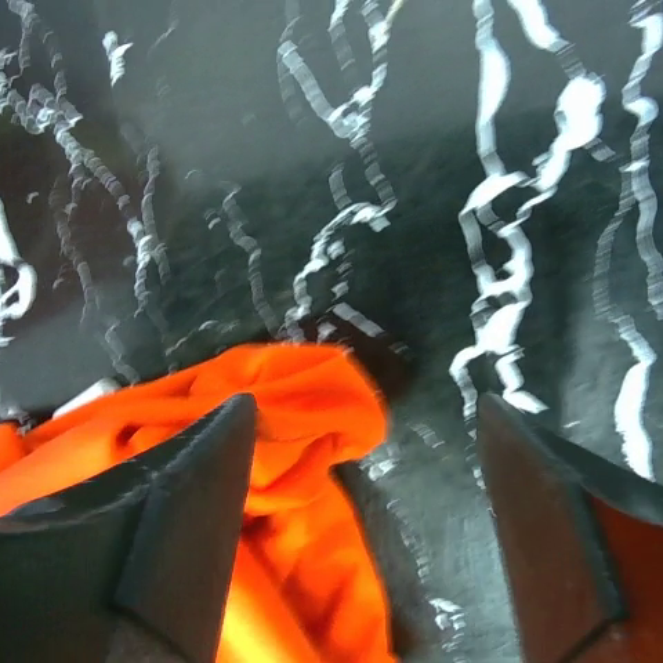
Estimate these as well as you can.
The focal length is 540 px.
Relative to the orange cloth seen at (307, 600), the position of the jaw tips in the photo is higher.
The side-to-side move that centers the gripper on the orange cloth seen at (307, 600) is 1.9 cm to the left.
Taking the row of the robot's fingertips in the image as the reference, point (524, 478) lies below it.
